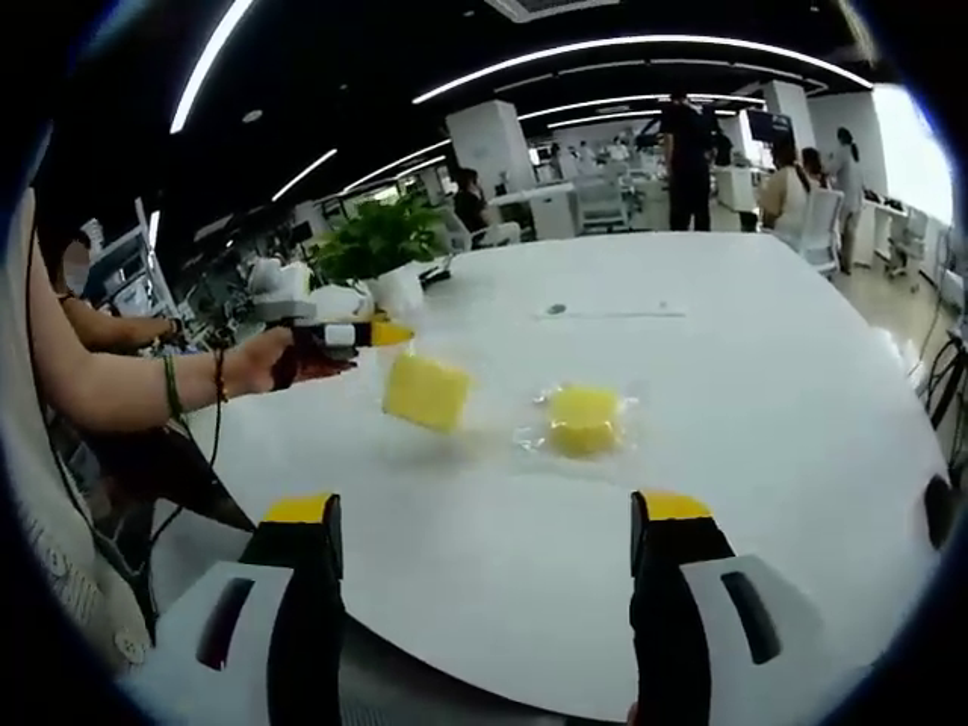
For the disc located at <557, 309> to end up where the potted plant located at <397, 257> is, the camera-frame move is 0.374 m left, 0.160 m up and 0.143 m forward.
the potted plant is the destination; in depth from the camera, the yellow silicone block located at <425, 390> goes farther
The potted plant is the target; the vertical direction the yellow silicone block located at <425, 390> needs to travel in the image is up.
